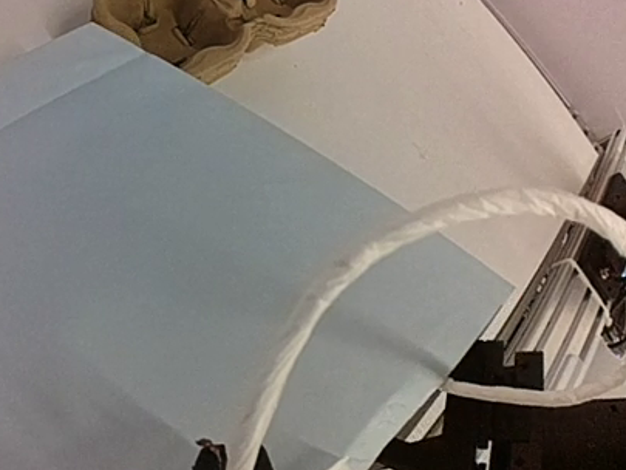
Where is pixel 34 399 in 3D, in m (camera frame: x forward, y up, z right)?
(0.192, -0.072, -0.114)

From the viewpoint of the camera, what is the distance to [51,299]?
0.710ft

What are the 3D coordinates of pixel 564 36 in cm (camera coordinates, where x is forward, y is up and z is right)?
(66.0, 27.3, 37.1)

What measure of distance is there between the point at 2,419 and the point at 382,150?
0.381m

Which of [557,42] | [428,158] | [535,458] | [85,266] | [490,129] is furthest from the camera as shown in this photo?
[557,42]

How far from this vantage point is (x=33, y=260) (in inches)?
8.82

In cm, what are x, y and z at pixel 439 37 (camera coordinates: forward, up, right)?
(57.7, 22.7, 15.4)

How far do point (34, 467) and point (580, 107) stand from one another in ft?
2.606

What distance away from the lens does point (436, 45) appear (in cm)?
56.9

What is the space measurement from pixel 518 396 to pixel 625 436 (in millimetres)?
62

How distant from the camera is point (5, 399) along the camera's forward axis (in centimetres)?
18.9

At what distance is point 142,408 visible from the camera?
0.198 m

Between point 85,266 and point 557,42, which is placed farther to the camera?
point 557,42

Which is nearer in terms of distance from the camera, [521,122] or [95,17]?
[95,17]

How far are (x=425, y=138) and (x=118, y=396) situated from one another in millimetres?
395

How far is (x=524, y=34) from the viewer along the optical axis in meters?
0.697

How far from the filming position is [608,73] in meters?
0.651

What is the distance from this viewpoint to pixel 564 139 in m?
0.636

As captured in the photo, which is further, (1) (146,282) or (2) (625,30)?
(2) (625,30)

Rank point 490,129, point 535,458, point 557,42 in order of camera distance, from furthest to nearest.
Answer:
point 557,42 → point 490,129 → point 535,458

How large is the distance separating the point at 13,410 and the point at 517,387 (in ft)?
0.711

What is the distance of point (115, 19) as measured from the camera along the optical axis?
334 millimetres

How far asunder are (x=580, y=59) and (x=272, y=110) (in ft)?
1.664
